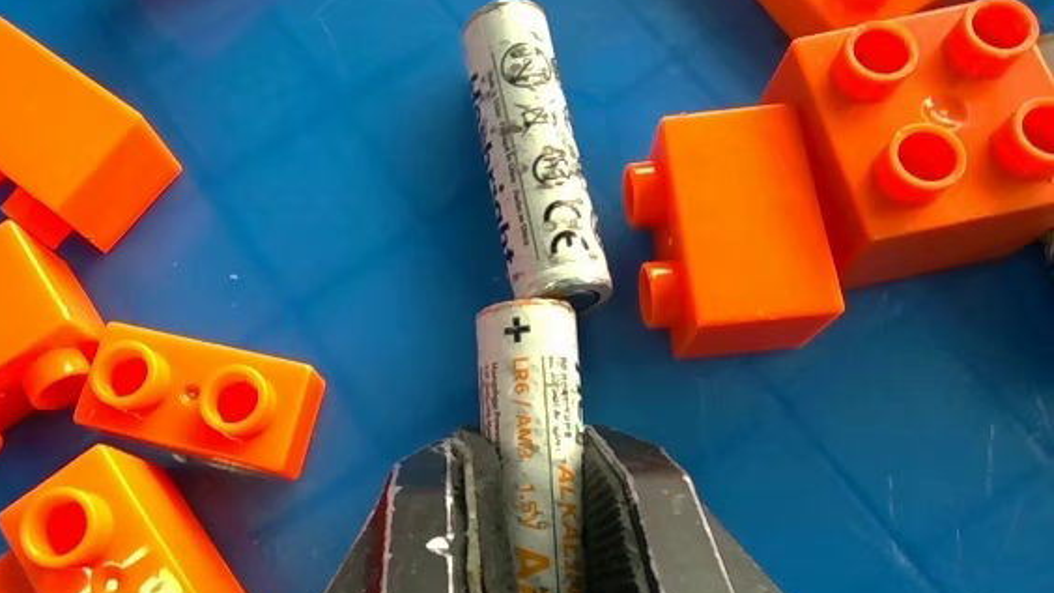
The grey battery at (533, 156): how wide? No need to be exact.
13 mm
